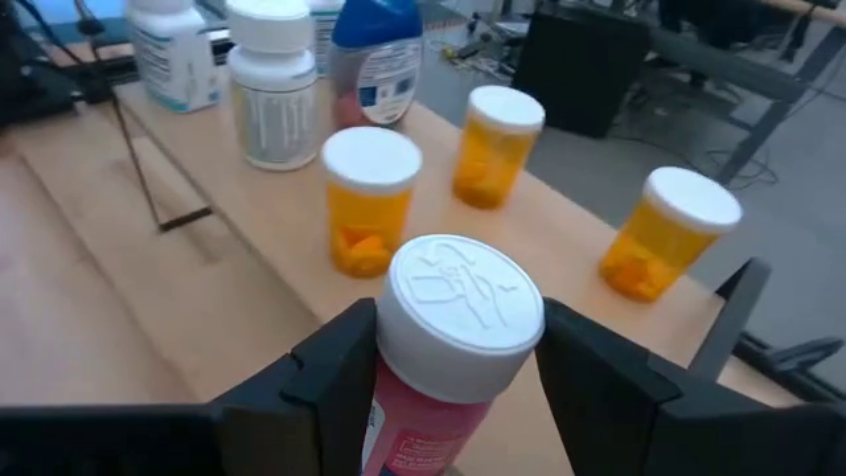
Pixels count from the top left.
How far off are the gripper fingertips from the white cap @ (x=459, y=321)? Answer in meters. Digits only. 0.020
